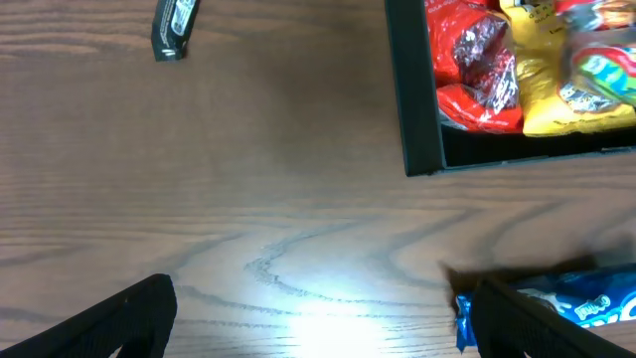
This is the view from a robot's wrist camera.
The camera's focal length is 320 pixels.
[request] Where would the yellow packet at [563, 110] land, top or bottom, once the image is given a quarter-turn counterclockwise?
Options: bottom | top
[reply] top
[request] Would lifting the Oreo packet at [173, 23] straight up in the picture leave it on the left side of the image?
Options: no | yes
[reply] yes
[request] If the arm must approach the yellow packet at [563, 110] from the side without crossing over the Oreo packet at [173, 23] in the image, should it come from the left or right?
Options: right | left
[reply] right
